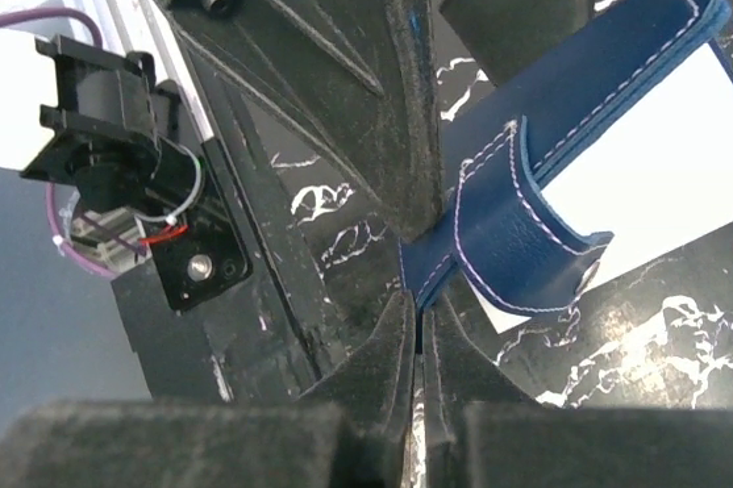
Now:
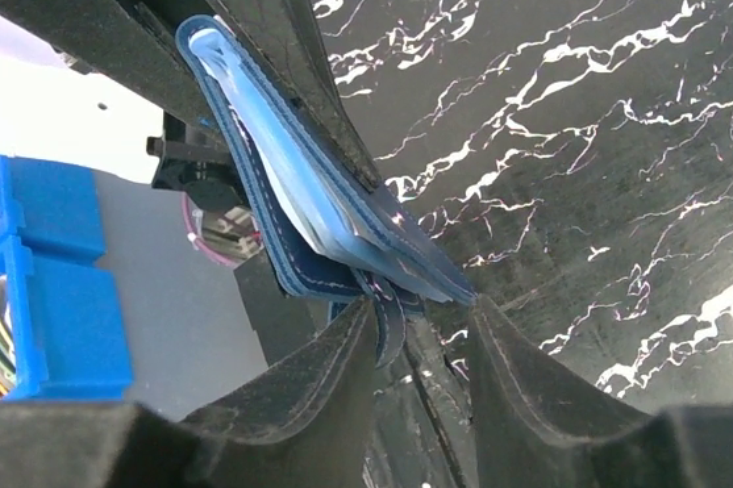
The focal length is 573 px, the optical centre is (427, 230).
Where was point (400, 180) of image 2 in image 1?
[318, 190]
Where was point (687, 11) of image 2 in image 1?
hidden
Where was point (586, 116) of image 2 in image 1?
hidden
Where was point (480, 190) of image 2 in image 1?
hidden
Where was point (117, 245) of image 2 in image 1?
out of view
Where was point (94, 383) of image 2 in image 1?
out of view
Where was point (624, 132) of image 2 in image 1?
hidden
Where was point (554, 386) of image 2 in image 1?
on the gripper
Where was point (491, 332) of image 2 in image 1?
on the gripper
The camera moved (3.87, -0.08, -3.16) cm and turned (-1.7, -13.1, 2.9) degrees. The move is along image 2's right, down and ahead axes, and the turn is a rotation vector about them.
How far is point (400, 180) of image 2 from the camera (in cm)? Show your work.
Match in image 1: (318, 190)
Lens distortion: small
Without the rotation = (318, 190) rotated by (1.7, 13.1, -2.9) degrees = (448, 176)
Disparity in x = 448 - 400 = 48 px
Pixels from centre = 448 - 427 = 21 px
Depth = (focal length * move right - pixels from centre * move ahead) / disparity = (573 * 3.87 - 21 * (-3.16)) / 48 = (2217.51 - (-66.36)) / 48 = 2283.87 / 48 = 47.6 cm
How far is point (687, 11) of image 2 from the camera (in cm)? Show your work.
Match in image 1: hidden, so can't triangulate
Depth by eye ≈ 40.6 cm
